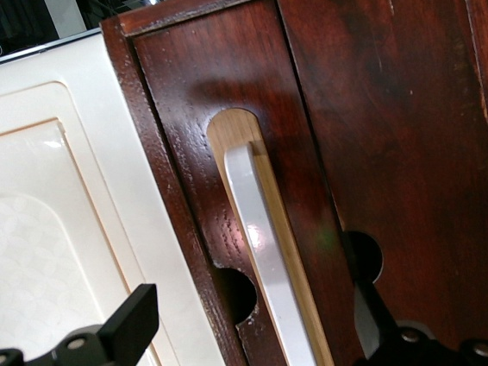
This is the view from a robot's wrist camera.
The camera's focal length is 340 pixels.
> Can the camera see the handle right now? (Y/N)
Y
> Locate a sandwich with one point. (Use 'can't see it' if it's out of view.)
can't see it
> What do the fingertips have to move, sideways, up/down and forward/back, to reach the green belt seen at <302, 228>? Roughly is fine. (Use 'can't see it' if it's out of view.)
can't see it
